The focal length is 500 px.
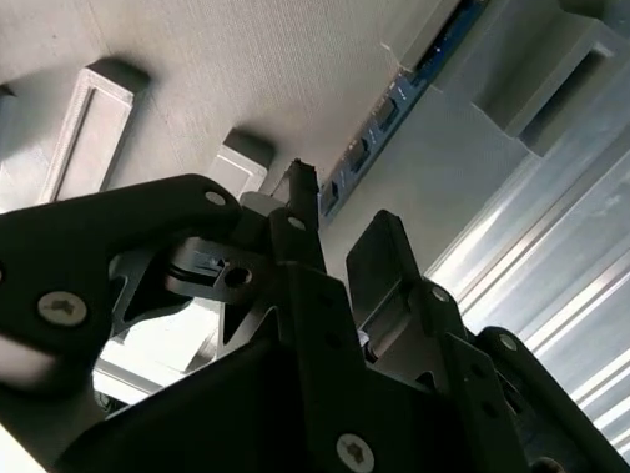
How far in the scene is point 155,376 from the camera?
23.9cm

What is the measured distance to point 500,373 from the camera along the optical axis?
11.5 centimetres

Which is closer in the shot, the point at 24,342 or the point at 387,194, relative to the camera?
the point at 24,342

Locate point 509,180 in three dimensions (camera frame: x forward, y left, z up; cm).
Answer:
(17.7, -6.9, 2.0)

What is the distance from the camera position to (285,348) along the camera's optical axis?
0.084 metres

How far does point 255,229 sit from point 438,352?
0.050m

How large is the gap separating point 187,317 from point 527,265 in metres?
0.145

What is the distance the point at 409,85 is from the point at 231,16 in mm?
58

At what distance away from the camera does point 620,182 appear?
0.179 meters

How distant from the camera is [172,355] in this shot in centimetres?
23.1

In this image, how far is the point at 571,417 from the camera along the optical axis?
0.104 meters

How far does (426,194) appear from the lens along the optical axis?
17.8cm

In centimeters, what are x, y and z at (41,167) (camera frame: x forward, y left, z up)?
(17.8, 10.0, 2.5)

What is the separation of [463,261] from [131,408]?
0.515ft

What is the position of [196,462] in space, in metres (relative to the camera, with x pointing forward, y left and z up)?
(0.061, 0.015, -0.029)

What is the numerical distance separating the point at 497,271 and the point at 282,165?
0.097 metres

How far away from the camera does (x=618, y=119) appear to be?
167mm

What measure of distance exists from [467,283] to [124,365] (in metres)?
0.164

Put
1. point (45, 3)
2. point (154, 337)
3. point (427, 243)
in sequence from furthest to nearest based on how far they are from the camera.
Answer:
point (154, 337)
point (427, 243)
point (45, 3)

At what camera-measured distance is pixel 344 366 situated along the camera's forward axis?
0.080m

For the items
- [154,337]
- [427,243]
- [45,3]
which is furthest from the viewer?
[154,337]

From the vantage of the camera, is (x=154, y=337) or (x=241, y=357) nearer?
(x=241, y=357)

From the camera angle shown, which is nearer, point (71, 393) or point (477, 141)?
point (71, 393)
